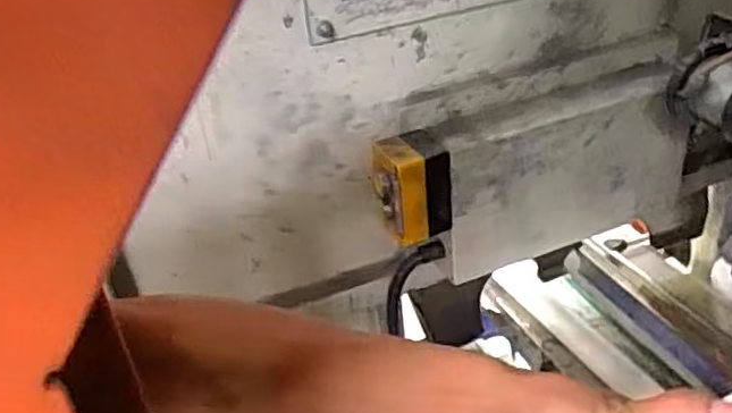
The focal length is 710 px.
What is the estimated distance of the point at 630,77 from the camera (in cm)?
88.2

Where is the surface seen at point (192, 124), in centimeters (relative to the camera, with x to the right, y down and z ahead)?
(-18.6, -8.8, 76.1)

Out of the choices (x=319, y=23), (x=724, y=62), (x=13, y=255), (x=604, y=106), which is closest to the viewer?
(x=13, y=255)

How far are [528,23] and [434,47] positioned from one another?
12.9 centimetres

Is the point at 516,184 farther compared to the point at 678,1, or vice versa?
the point at 678,1

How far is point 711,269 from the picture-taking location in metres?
1.17

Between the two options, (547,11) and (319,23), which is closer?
(319,23)

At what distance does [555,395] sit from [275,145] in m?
0.51

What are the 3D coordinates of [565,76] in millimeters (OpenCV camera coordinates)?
(249, -162, 888)

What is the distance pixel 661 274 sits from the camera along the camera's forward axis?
119.9cm

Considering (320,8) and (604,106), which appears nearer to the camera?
(320,8)

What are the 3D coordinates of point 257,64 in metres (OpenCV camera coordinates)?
(-0.115, -0.151, 0.753)

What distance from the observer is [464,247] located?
847 mm

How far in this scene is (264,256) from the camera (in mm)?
869

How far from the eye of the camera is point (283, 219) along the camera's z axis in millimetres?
858

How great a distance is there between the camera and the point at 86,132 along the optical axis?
0.256ft

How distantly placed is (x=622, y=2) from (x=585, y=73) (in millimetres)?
101

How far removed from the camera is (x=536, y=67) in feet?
2.93

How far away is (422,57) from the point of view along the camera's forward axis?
820mm

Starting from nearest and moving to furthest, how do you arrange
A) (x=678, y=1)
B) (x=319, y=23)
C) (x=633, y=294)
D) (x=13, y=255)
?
(x=13, y=255) < (x=319, y=23) < (x=678, y=1) < (x=633, y=294)

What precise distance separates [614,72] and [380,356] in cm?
63.6

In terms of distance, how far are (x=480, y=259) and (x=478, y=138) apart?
16.4cm

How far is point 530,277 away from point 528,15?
16.97 inches
